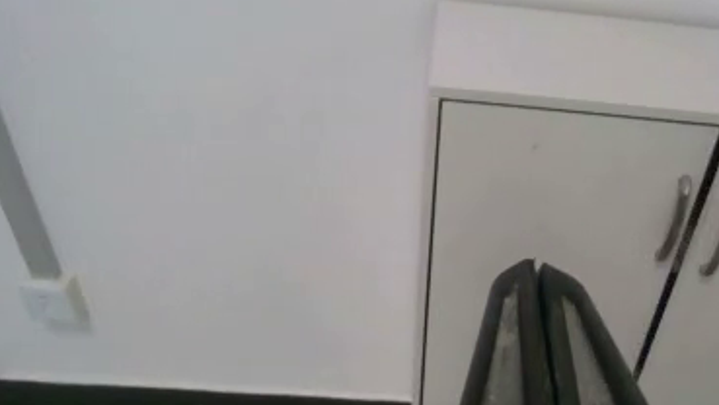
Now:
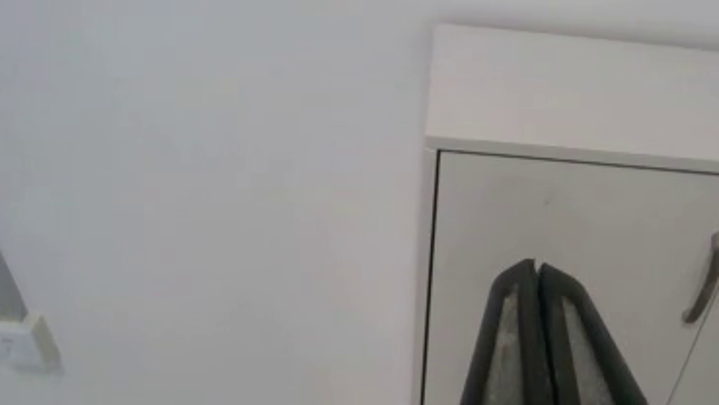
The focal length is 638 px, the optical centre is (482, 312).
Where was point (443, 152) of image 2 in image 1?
[444, 101]
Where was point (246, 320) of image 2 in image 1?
[263, 280]
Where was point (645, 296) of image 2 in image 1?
[623, 237]
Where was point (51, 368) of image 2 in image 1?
[82, 325]
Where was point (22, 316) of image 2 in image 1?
[57, 275]
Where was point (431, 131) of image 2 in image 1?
[434, 83]
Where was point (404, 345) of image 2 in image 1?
[408, 305]
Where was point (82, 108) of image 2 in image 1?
[120, 78]
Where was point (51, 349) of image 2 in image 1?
[82, 307]
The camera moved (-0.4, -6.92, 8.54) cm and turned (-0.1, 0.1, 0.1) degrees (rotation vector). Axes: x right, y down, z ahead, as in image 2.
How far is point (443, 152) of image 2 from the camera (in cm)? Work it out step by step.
Match in image 1: (444, 101)
Lens distortion: small
Without the rotation = (444, 101) rotated by (0.1, -0.1, -0.1) degrees = (442, 100)
Shift in y = 100 - 152 = -52 px
Pixels from centre = 100 - 312 = -212 px
Depth = (focal length * move down - pixels from centre * move ahead) / shift = (638 * (-6.92) - (-212) * 8.54) / (-52) = (-4414.96 - (-1810.48)) / (-52) = -2604.48 / (-52) = 50.1 cm
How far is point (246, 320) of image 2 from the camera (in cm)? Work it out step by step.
Match in image 1: (263, 280)
Lens distortion: small
Without the rotation = (263, 280) rotated by (0.1, -0.1, -0.1) degrees = (262, 279)
Shift in y = 279 - 320 = -41 px
Pixels from centre = 279 - 312 = -33 px
Depth = (focal length * move down - pixels from centre * move ahead) / shift = (638 * (-6.92) - (-33) * 8.54) / (-41) = (-4414.96 - (-281.82)) / (-41) = -4133.14 / (-41) = 100.8 cm
